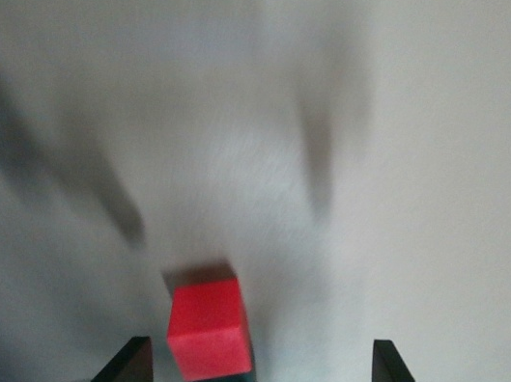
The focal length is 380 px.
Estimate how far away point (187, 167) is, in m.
0.163
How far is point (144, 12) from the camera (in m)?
0.129
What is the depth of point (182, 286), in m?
0.200
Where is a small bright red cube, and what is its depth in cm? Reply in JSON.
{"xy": [206, 324], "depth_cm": 16.5}
